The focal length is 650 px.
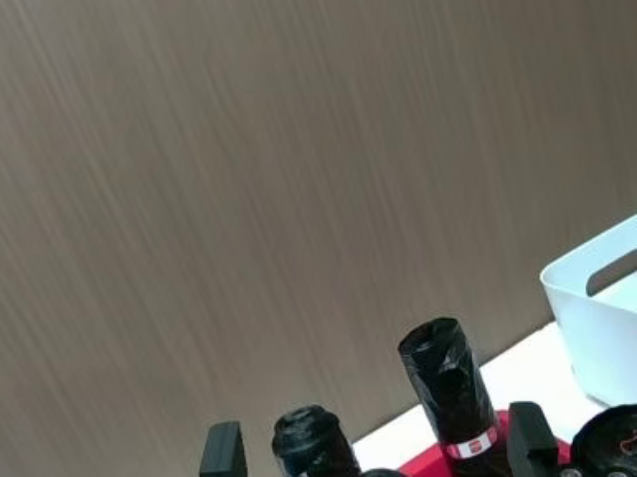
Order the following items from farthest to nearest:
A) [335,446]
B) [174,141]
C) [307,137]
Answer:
1. [307,137]
2. [174,141]
3. [335,446]

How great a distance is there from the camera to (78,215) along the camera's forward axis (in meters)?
0.487

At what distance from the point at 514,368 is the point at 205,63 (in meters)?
0.402

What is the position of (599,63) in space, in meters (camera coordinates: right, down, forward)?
(0.293, -0.182, 0.658)

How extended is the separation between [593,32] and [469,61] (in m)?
0.157

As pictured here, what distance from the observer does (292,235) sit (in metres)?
0.555

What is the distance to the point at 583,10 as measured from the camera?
25.16 inches

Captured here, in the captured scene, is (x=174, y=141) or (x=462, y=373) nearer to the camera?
(x=462, y=373)

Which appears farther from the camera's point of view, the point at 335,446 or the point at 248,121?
the point at 248,121

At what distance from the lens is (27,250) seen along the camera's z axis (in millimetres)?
478

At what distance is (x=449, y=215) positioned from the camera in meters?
0.614

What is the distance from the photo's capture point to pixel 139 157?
498 mm

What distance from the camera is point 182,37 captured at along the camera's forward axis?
0.497 meters

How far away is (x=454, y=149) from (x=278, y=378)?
0.867 ft

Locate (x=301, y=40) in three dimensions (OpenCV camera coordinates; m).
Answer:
(-0.014, -0.163, 0.533)

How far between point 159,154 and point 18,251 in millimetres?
122

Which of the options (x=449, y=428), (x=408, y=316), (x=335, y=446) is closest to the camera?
(x=335, y=446)

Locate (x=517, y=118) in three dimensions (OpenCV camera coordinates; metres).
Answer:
(0.196, -0.118, 0.628)

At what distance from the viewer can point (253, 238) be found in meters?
0.543

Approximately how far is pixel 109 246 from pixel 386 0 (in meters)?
0.308

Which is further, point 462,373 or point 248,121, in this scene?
point 248,121

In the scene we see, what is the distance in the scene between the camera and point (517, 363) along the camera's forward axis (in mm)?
635

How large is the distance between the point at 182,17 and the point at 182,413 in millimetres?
314
